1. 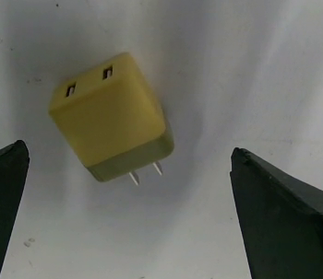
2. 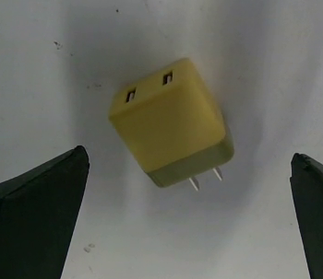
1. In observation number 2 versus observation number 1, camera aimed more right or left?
left
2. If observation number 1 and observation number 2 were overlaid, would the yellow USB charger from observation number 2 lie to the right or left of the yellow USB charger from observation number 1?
right
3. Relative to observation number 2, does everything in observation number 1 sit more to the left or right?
left
